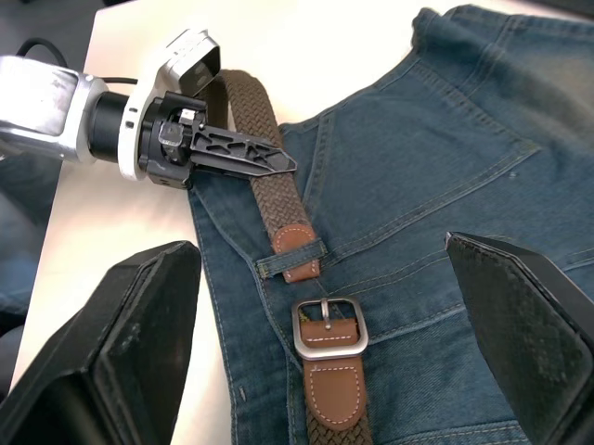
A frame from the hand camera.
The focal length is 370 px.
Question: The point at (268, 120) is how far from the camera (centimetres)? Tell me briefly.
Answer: Close to 28.5 cm.

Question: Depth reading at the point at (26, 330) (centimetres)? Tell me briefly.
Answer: It's about 27.1 cm away.

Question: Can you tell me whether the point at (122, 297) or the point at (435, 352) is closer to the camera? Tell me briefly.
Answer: The point at (122, 297) is nearer the lens.

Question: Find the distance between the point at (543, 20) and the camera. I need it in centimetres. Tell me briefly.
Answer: 37.1 cm or so.

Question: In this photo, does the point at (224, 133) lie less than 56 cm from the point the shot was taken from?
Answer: Yep

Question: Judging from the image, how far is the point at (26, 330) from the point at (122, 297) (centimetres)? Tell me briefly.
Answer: It's about 27.8 cm.

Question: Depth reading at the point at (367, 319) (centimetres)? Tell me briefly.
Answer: 22.2 cm or so.

